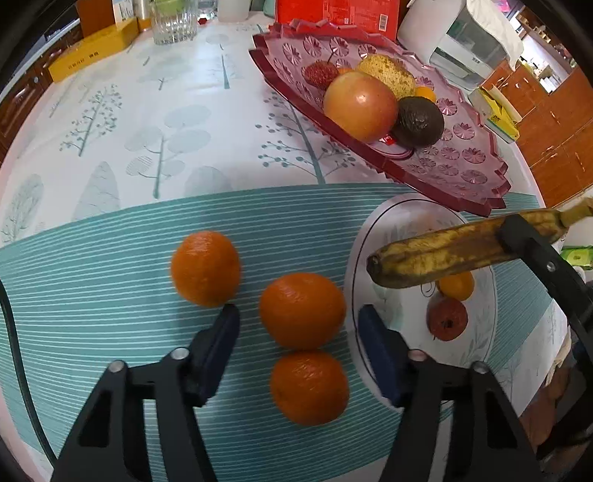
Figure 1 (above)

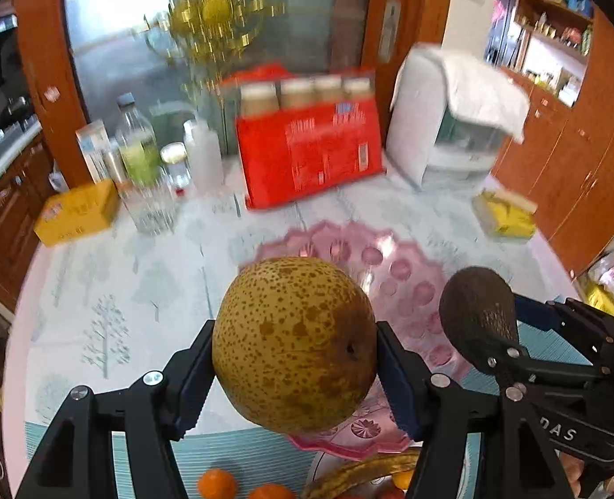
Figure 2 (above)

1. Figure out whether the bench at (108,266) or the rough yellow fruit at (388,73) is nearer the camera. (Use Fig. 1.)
the bench
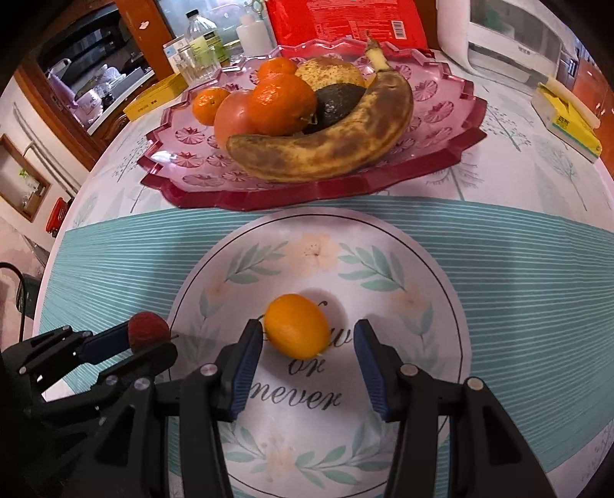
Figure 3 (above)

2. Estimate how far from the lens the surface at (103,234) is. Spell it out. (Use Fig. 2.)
thirty-nine centimetres
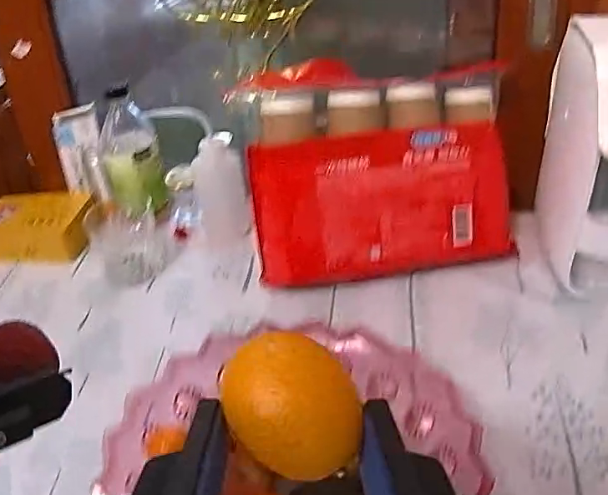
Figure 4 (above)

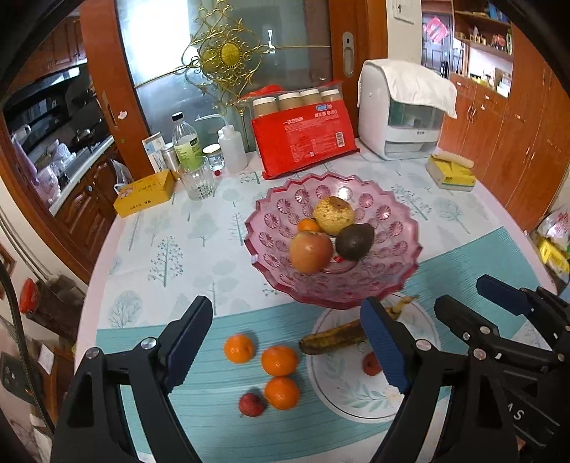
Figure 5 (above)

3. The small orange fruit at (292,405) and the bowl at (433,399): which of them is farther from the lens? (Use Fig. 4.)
the bowl
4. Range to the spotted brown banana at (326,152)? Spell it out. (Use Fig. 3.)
twelve centimetres
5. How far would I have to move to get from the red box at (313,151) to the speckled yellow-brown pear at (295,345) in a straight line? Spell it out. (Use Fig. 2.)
thirty-nine centimetres
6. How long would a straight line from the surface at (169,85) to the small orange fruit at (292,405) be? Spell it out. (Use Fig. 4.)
sixty-seven centimetres
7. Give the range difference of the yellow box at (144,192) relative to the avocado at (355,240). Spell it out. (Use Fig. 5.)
seventeen centimetres
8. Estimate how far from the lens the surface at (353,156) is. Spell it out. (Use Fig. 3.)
twelve centimetres
